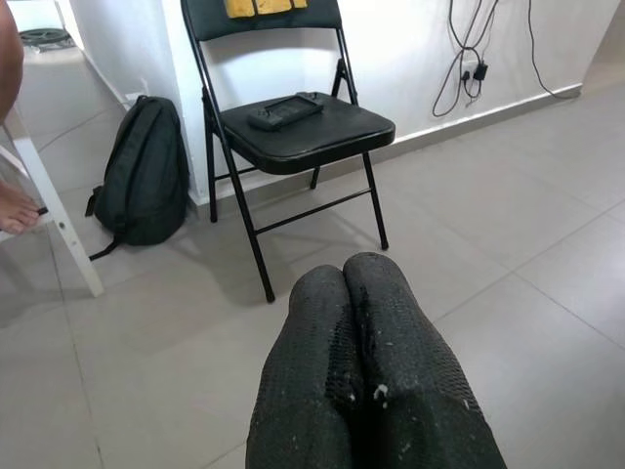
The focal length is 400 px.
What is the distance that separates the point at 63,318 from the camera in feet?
3.239

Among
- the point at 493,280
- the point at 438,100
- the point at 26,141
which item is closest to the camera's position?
the point at 26,141

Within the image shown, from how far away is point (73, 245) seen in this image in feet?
3.080

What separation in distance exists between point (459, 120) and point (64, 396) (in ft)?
5.528

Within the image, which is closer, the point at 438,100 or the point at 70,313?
the point at 70,313

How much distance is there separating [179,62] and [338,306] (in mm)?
1053

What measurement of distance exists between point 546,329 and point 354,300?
1101 millimetres

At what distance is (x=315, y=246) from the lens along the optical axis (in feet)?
3.972

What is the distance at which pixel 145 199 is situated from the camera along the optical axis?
1.104 metres

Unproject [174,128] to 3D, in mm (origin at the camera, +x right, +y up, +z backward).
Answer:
(-378, 279, -1083)

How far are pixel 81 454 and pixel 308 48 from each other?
1.091m

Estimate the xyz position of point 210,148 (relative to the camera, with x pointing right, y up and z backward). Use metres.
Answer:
(-0.270, 0.218, -1.052)

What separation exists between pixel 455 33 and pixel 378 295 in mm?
1596

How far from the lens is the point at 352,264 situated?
0.093 metres

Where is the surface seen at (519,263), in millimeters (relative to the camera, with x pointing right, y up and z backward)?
(611, -98, -1167)

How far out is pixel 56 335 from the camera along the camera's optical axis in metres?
0.950

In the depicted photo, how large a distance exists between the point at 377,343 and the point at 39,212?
40.03 inches

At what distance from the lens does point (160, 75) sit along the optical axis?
42.91 inches

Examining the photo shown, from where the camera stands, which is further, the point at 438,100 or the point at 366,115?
the point at 438,100

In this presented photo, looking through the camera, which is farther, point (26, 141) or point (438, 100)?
point (438, 100)

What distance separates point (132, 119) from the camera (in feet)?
3.643

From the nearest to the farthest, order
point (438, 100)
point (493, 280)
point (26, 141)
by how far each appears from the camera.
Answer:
point (26, 141) < point (493, 280) < point (438, 100)

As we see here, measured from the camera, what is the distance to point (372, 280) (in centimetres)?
8.1
